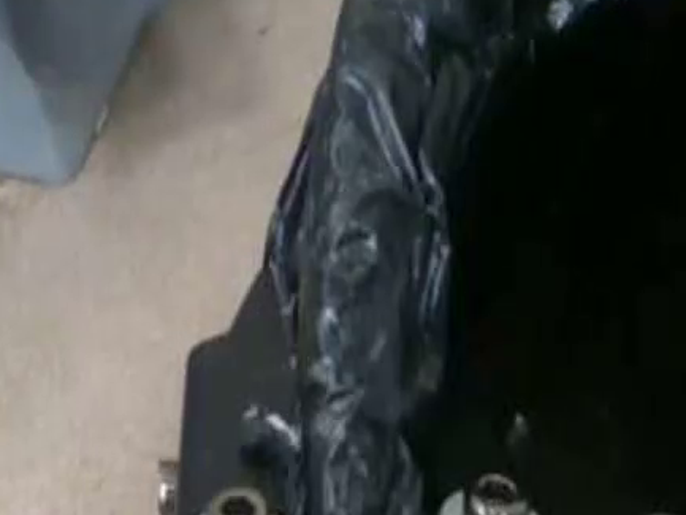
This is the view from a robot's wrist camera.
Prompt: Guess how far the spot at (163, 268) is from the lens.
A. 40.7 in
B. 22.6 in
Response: B

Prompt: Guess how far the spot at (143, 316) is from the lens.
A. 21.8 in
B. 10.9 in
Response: A

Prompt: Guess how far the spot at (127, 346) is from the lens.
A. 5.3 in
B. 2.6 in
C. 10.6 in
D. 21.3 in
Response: D

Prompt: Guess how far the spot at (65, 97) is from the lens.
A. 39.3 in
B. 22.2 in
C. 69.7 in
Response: B

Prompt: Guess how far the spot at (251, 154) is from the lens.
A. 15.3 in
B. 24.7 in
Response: B

